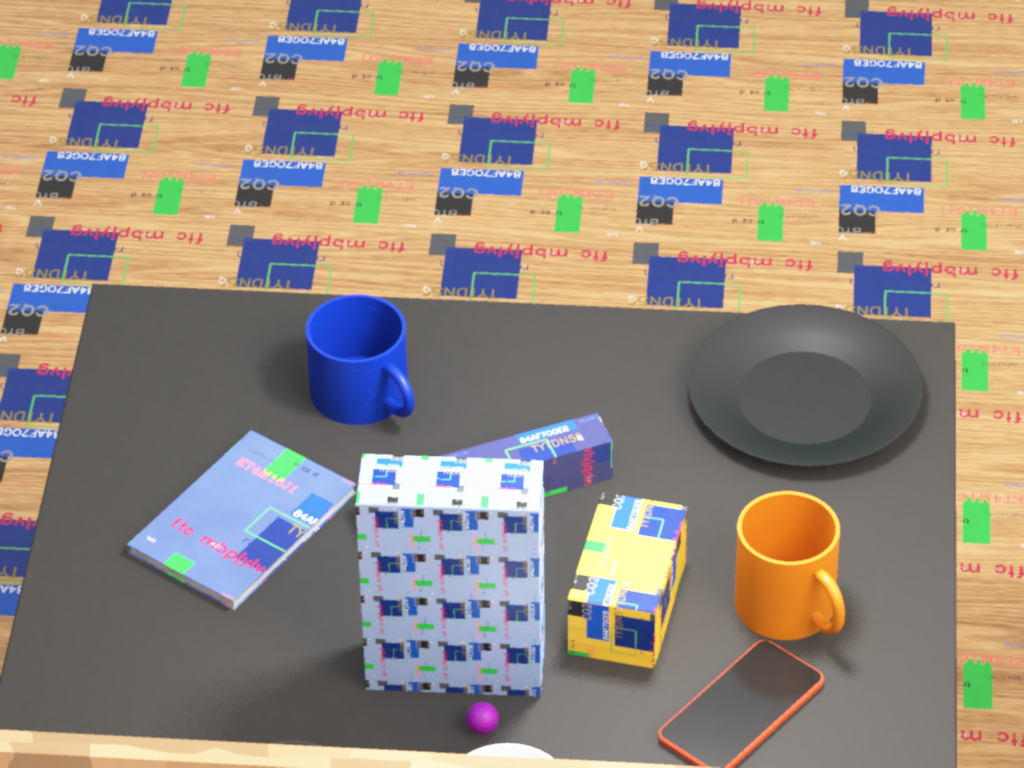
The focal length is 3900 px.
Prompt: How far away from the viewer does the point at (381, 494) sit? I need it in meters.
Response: 3.11m.

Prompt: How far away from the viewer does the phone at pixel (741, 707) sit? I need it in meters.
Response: 3.23m.

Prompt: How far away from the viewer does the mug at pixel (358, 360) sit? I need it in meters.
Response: 3.43m.

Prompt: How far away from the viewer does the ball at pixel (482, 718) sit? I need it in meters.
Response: 3.20m.

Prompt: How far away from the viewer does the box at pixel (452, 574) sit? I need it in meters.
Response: 3.15m.

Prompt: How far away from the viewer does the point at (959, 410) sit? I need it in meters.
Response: 4.39m.

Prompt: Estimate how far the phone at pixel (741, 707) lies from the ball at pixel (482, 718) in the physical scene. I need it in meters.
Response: 0.22m.

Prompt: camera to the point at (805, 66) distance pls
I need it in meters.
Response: 4.84m.

